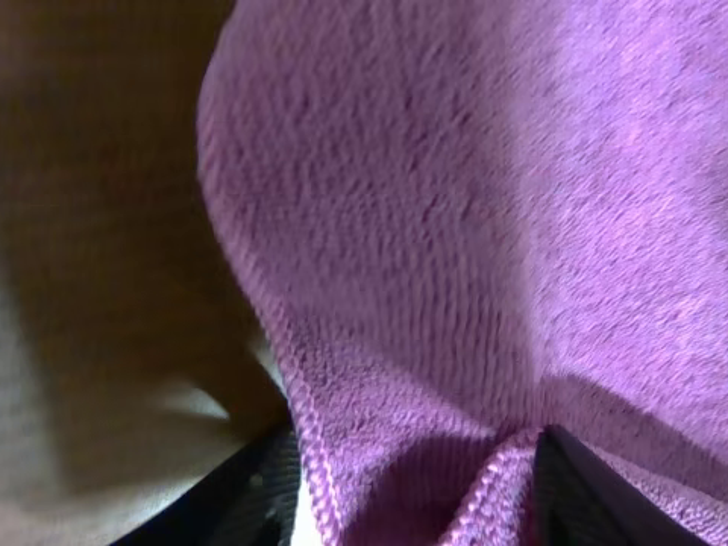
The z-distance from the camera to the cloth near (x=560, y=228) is ten centimetres.
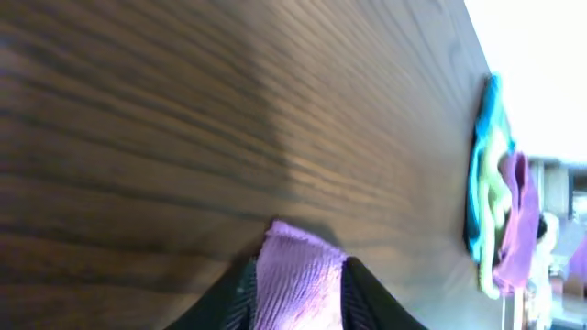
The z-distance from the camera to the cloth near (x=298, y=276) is thirteen centimetres.
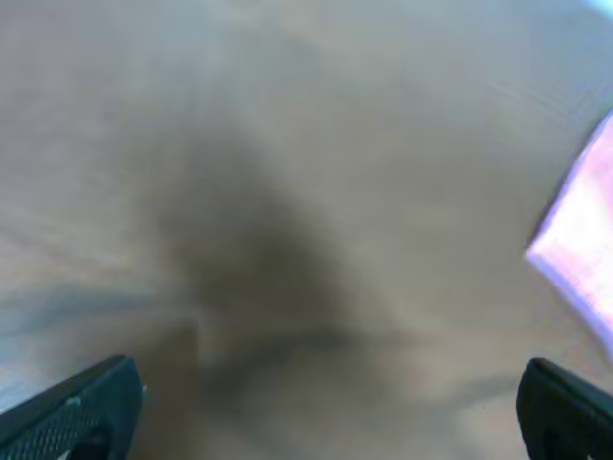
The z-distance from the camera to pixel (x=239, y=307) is nineteen centimetres.
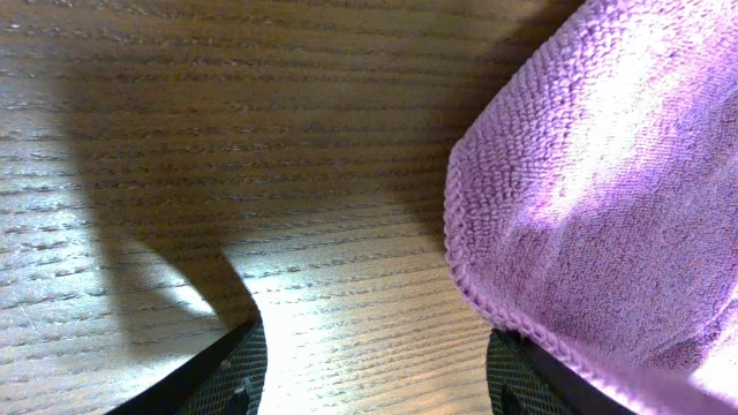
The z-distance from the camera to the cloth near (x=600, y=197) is eleven centimetres.
